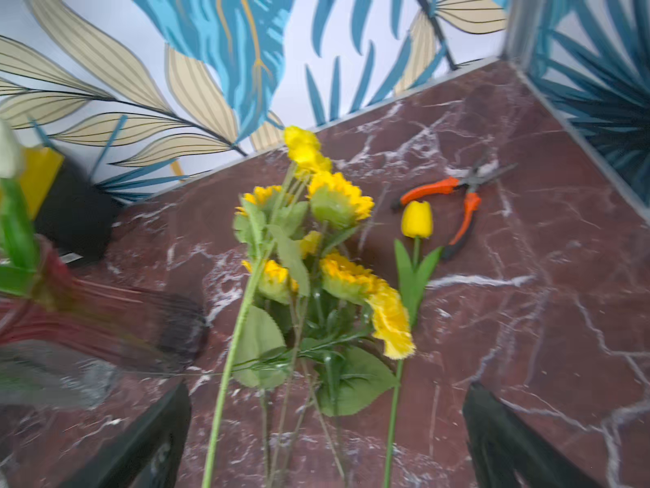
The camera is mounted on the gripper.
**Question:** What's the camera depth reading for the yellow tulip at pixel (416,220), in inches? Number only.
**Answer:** 13.6

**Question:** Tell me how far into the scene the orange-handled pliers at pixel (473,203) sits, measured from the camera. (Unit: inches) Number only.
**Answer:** 13.5

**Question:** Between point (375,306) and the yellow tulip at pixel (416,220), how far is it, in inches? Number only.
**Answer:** 5.2

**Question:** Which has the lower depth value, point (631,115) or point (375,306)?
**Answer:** point (375,306)

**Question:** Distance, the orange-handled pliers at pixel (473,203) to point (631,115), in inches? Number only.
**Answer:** 8.2

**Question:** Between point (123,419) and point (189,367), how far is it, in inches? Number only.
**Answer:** 4.5

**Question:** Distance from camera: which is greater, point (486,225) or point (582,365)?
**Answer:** point (486,225)

